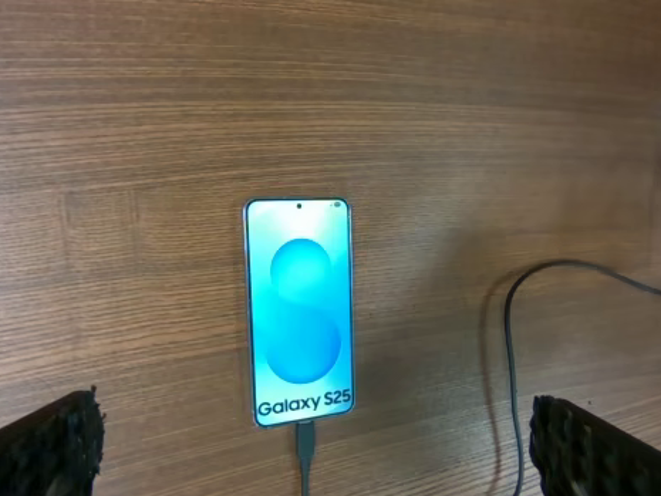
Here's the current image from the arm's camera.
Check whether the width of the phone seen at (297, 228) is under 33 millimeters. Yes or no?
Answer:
no
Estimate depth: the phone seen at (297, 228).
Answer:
11.6 inches
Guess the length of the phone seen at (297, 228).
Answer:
5.7 inches
